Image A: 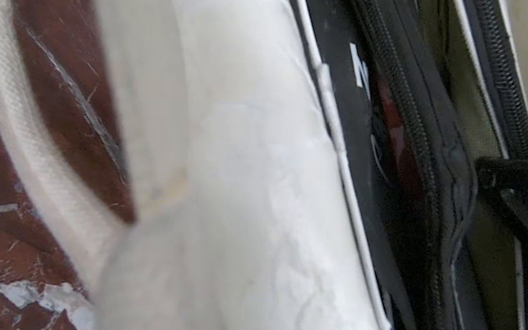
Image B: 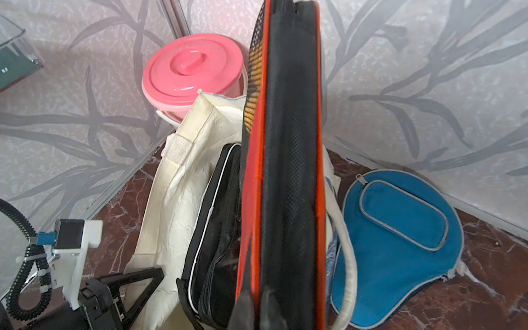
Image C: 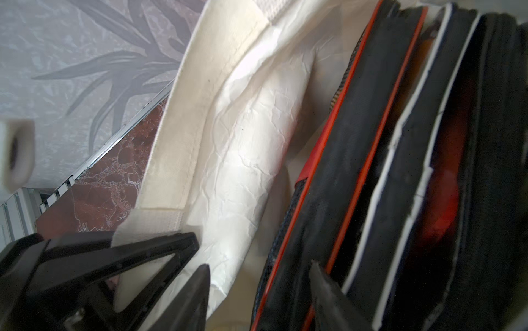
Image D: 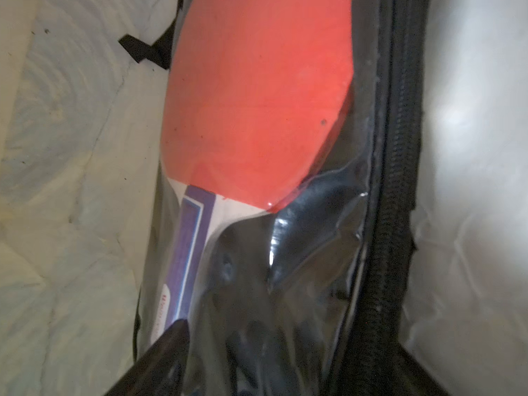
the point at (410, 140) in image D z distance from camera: 67 mm
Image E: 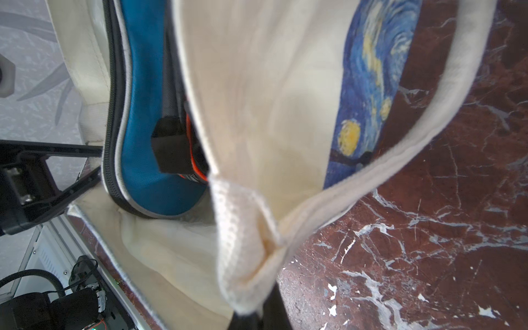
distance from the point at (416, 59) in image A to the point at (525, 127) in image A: 49 mm
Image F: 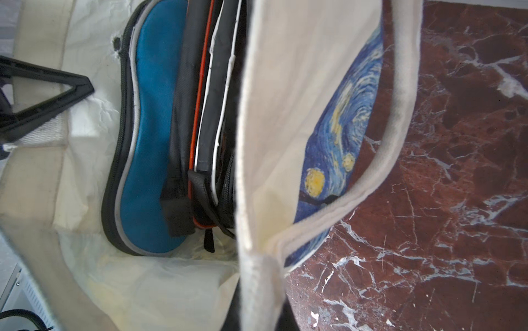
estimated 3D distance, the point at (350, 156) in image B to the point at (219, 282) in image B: 396 mm
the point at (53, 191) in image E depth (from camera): 156 mm
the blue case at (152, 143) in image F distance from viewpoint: 163 mm
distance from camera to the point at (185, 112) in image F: 159 mm
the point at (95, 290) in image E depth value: 369 mm
